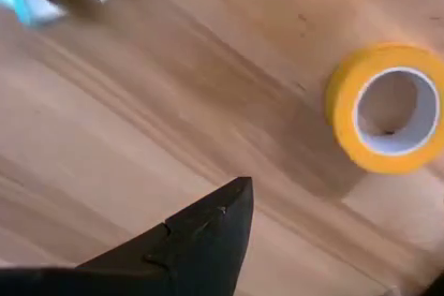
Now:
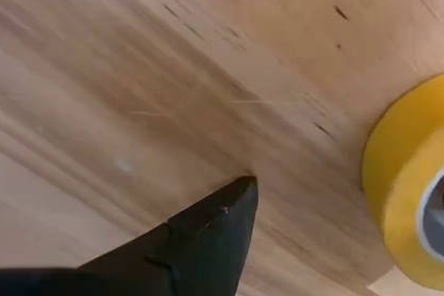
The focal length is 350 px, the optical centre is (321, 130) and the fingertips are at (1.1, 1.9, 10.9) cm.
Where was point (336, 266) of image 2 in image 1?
[318, 183]
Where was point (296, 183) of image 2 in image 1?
[288, 122]
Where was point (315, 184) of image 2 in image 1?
[298, 122]
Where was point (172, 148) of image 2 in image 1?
[216, 105]
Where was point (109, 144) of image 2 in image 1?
[176, 103]
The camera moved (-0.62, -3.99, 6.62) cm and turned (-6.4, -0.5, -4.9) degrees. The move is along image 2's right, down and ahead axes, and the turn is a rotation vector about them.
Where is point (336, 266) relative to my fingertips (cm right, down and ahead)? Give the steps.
Same point in image 1: (318, 183)
Lens distortion: small
Corrected for the turn = (318, 183) rotated by (6.4, 0.5, 4.9) degrees = (318, 143)
Shift in y = 143 - 266 = -123 px
Pixels from centre = 143 - 130 = 13 px
Depth = (focal length * move down - pixels from centre * move ahead) / shift = (350 * (-3.99) - 13 * 6.62) / (-123) = (-1396.5 - 86.06) / (-123) = -1482.56 / (-123) = 12.1 cm
Right of the camera = (x - centre x) * depth / focal length = (336 - 321) * 12.1 / 350 = 0.5 cm
Down from the camera = (y - centre y) * depth / focal length = (266 - 130) * 12.1 / 350 = 4.7 cm
From the fingertips = (right, down, depth) - fingertips = (0.5, 4.7, 12.1) - (1.1, 1.9, 10.9) = (-0.6, 2.8, 1.2) cm
Between the fingers? no
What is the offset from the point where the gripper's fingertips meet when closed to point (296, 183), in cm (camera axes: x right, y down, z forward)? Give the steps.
Same point in image 1: (288, 122)
Lens distortion: small
Corrected for the turn = (288, 122) rotated by (6.4, 0.5, 4.9) degrees = (293, 80)
Shift in y = 80 - 183 = -103 px
Pixels from centre = 80 - 130 = -50 px
Depth = (focal length * move down - pixels from centre * move ahead) / shift = (350 * (-3.99) - (-50) * 6.62) / (-103) = (-1396.5 - (-331)) / (-103) = -1065.5 / (-103) = 10.3 cm
Right of the camera = (x - centre x) * depth / focal length = (296 - 321) * 10.3 / 350 = -0.7 cm
Down from the camera = (y - centre y) * depth / focal length = (183 - 130) * 10.3 / 350 = 1.6 cm
From the fingertips = (right, down, depth) - fingertips = (-0.7, 1.6, 10.3) - (1.1, 1.9, 10.9) = (-1.8, -0.3, -0.6) cm
Between the fingers? yes
